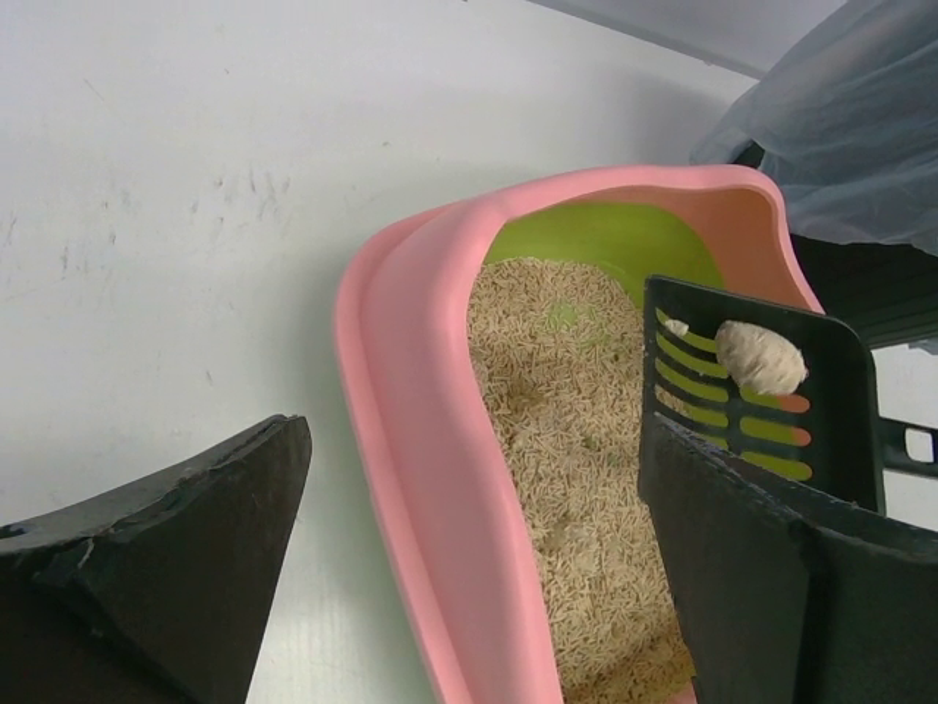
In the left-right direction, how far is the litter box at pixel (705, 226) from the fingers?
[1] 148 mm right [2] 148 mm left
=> 1
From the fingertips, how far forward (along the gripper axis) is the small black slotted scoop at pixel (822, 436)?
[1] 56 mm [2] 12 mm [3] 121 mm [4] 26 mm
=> 1
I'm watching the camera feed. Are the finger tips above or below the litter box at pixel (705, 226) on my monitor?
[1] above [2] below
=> 2
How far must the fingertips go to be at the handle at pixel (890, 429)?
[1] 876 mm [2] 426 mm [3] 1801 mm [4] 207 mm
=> 4
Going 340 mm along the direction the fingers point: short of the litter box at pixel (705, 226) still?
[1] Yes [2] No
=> 2
